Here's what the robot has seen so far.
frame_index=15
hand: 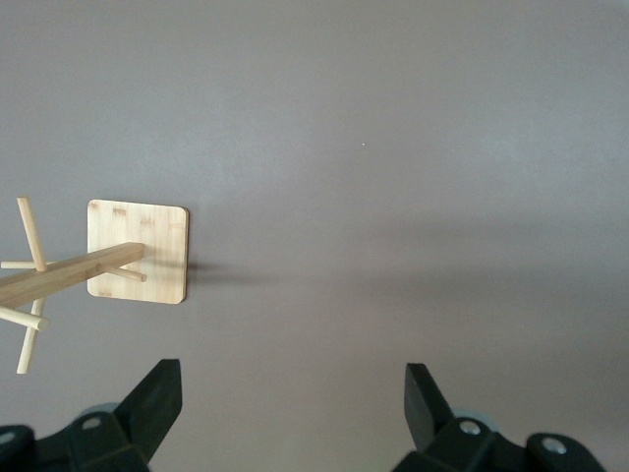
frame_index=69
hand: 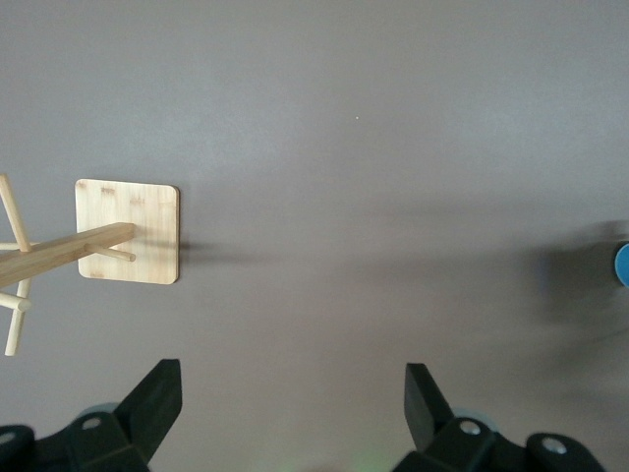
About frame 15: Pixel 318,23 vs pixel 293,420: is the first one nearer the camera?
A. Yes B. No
A.
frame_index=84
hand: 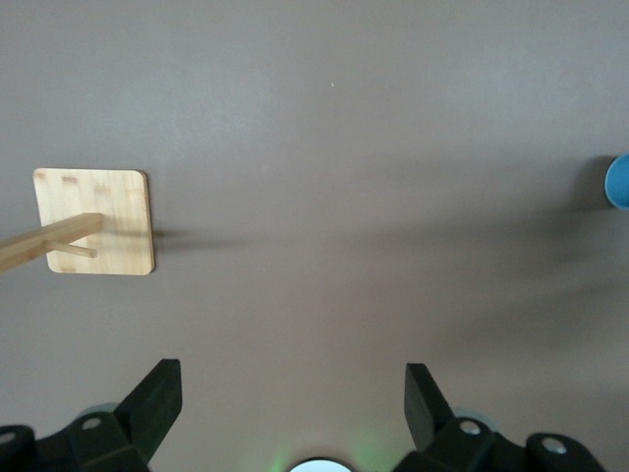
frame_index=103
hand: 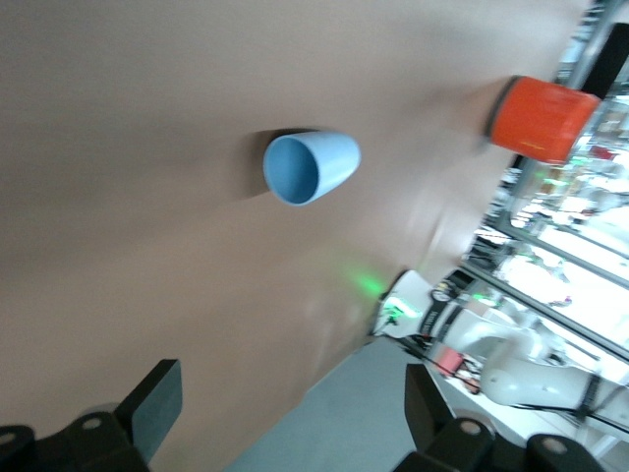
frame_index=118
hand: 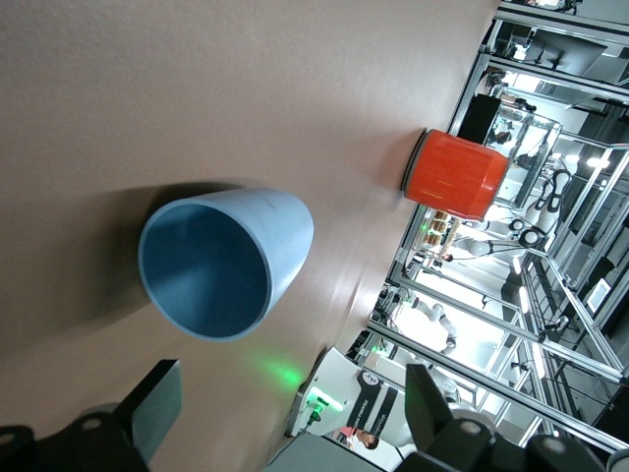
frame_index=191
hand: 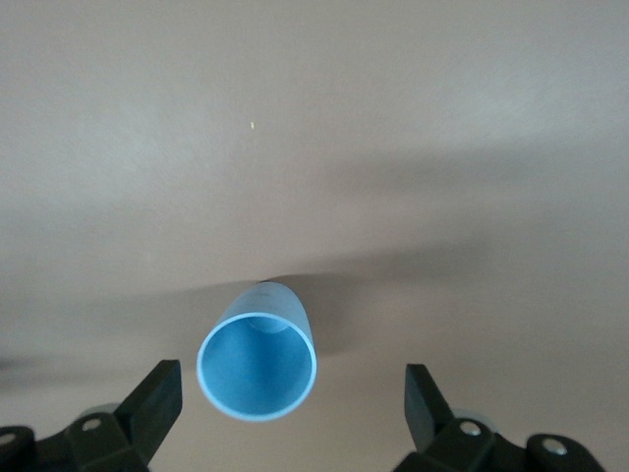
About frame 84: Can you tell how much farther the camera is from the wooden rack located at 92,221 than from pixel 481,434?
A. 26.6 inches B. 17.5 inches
B.
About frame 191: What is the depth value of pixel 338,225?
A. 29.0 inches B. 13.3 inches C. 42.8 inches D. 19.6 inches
B.
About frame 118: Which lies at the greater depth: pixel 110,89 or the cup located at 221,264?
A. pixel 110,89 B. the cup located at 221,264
B.
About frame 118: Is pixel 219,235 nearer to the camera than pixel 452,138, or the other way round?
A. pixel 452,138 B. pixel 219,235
B.
